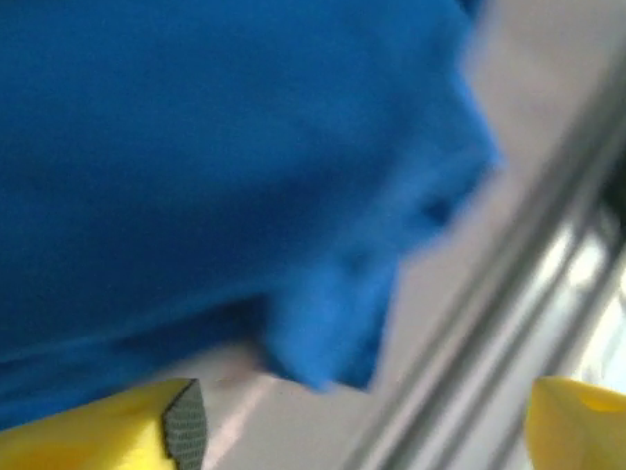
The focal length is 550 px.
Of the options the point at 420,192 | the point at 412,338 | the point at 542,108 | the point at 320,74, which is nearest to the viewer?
the point at 320,74

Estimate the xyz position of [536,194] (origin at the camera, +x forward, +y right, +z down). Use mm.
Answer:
(287, 122, -22)

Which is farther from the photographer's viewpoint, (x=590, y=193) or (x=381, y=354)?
(x=590, y=193)

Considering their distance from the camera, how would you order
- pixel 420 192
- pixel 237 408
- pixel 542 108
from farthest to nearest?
pixel 542 108 → pixel 237 408 → pixel 420 192

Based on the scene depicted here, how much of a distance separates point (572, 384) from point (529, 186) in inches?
8.72

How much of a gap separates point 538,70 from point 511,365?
6.38 inches

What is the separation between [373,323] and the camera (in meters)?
0.24

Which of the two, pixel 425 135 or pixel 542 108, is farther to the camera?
pixel 542 108

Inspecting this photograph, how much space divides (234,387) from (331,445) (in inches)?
2.02

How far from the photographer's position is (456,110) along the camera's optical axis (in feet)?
0.48

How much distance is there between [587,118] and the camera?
30.6cm

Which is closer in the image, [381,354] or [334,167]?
[334,167]

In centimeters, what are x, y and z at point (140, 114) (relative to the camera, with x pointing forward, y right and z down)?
(11.1, -3.4, -2.4)

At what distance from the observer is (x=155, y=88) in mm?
111

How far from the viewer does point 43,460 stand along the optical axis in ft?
0.25

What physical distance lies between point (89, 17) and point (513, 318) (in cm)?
23.9

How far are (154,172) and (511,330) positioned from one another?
0.22 metres

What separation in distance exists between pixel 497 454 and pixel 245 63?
23.9 cm

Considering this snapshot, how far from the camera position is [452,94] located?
0.14 metres

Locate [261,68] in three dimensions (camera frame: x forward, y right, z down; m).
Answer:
(0.116, -0.011, -0.036)

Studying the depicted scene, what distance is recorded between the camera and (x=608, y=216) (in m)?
0.31

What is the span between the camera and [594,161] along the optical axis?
30.7 centimetres

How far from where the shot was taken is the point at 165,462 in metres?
0.08
